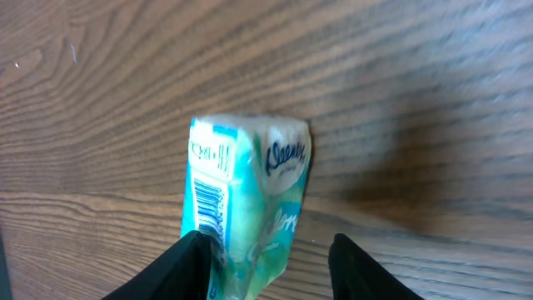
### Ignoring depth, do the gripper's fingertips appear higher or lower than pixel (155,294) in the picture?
The gripper's fingertips are higher in the picture.

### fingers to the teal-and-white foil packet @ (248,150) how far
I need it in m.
Looks like 0.038 m.

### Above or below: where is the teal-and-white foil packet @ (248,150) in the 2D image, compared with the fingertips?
In the 2D image, the teal-and-white foil packet @ (248,150) is above the fingertips.

